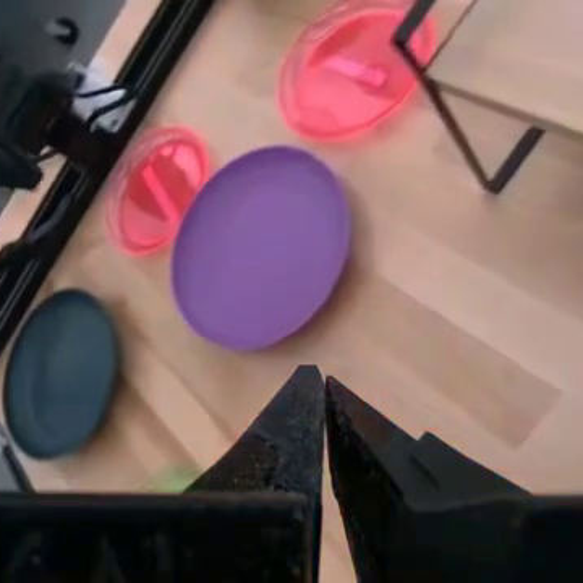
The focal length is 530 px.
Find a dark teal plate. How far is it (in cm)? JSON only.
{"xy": [63, 361], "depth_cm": 61.8}
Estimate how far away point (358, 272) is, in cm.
44.2
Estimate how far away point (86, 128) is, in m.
0.64
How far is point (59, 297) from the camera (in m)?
0.62
